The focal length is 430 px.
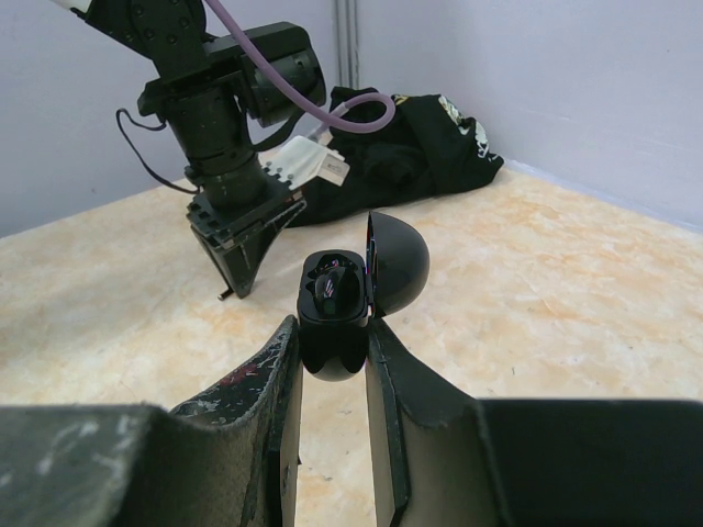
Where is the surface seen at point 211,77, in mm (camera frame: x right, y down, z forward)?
(-104, -141, 317)

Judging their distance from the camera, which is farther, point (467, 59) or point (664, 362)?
point (467, 59)

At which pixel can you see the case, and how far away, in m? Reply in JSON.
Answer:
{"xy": [333, 351], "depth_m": 0.120}

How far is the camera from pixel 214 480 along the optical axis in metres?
0.050

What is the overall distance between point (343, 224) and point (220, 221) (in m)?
0.212

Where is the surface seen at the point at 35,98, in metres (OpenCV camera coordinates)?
(-0.435, -0.233, 0.587)

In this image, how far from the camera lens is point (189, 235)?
0.555m

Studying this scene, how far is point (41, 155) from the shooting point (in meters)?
0.618

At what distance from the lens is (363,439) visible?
315 mm

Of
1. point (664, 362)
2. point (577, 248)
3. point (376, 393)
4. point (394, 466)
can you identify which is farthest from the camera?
point (577, 248)

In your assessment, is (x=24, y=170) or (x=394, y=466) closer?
(x=394, y=466)

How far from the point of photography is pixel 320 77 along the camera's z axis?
0.345 m

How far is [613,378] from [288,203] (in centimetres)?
31.6

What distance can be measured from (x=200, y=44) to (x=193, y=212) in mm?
157

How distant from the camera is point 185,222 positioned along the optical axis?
1.918ft

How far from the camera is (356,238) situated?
53.2 cm

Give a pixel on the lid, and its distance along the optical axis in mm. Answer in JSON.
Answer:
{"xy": [399, 257], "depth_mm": 119}

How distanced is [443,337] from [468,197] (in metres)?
0.280

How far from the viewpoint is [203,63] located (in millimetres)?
299
